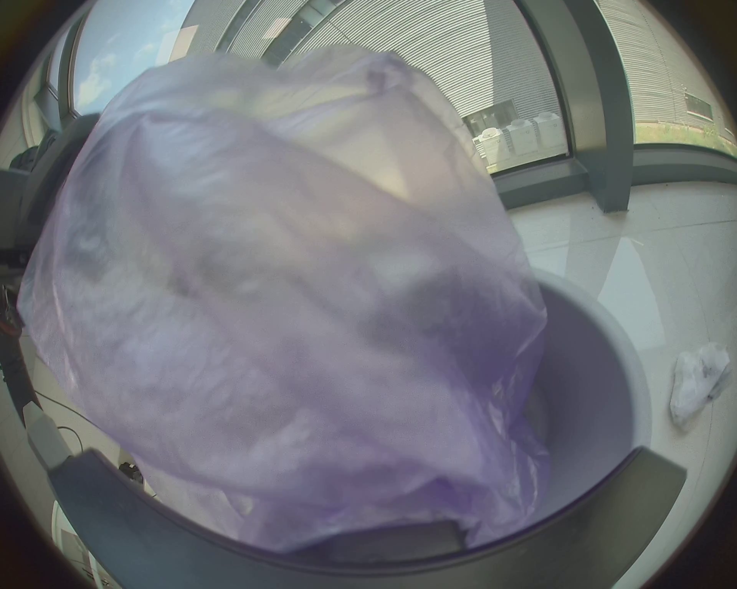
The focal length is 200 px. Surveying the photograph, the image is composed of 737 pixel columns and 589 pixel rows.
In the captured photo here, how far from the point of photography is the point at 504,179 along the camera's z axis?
376 mm

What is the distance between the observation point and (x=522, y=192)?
1.129ft

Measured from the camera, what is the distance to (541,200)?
0.335m

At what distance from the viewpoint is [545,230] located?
312mm

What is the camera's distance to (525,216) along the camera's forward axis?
0.356 metres
